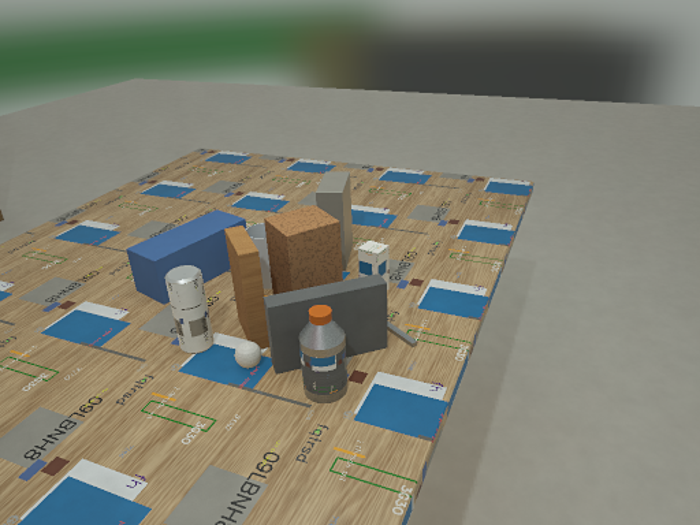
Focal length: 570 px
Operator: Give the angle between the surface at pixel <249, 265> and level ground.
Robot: 90°
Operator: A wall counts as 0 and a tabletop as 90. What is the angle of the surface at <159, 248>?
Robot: 90°
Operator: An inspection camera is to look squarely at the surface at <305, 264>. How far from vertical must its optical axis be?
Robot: 90°
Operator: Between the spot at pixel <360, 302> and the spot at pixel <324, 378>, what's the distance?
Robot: 12.8 centimeters
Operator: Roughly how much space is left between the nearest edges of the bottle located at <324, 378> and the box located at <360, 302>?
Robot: 2.4 centimeters
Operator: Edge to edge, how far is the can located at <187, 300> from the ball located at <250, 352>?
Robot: 6.1 centimeters
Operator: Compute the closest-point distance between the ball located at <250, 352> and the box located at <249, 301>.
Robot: 1.2 centimeters
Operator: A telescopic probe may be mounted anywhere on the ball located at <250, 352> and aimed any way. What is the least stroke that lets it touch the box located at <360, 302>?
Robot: 1.3 centimeters
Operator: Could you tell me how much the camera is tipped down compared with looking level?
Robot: 28°
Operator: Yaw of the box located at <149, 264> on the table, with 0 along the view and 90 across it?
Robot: 39°
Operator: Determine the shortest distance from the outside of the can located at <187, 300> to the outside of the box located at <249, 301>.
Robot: 5.0 centimeters
